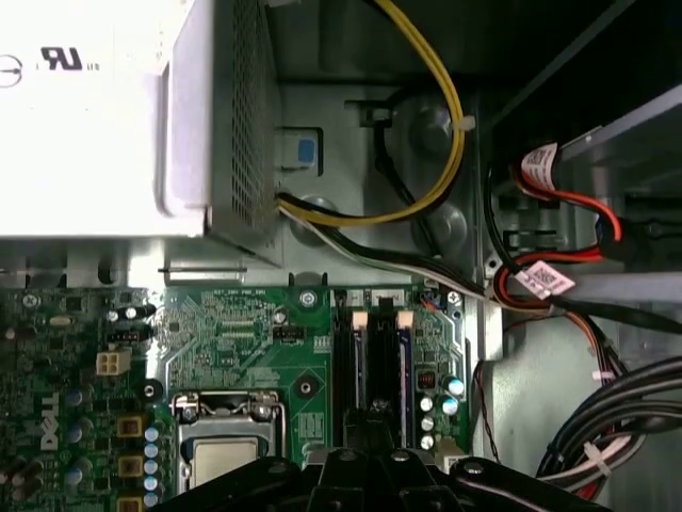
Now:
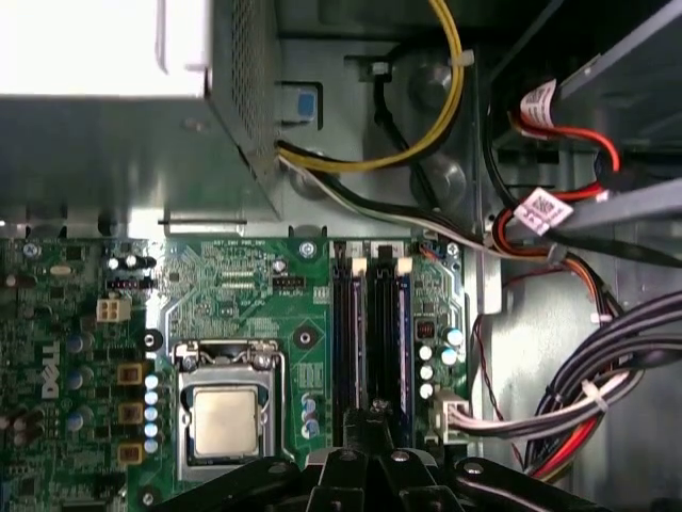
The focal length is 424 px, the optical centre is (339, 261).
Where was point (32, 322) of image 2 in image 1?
[31, 374]
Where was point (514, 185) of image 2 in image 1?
[514, 231]
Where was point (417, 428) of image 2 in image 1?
hidden
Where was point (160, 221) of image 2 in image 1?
[160, 269]
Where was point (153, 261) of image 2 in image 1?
[153, 310]
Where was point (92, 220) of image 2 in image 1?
[92, 267]
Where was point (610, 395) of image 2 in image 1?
[612, 459]
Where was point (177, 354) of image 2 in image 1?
[177, 405]
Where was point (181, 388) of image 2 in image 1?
[181, 441]
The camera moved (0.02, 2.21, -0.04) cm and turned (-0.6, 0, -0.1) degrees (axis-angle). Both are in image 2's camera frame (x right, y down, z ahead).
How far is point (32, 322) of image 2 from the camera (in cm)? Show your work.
Same point in image 1: (31, 374)
Lens distortion: small
With the camera's turn undone = (31, 374) rotated by (0.6, 0, 0.1) degrees = (32, 369)
Shift in y = 369 - 322 = 47 px
Pixels from centre = 369 - 261 = 108 px
Depth = (focal length * move down - pixels from centre * move ahead) / shift = (424 * 2.21 - 108 * (-0.04)) / 47 = (937.04 - (-4.32)) / 47 = 941.36 / 47 = 20.0 cm
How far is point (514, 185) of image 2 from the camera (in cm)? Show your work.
Same point in image 1: (514, 231)
Lens distortion: small
With the camera's turn undone = (514, 231) rotated by (0.6, 0, 0.1) degrees = (514, 227)
Shift in y = 227 - 185 = 42 px
Pixels from centre = 227 - 261 = -34 px
Depth = (focal length * move down - pixels from centre * move ahead) / shift = (424 * 2.21 - (-34) * (-0.04)) / 42 = (937.04 - 1.36) / 42 = 935.68 / 42 = 22.3 cm
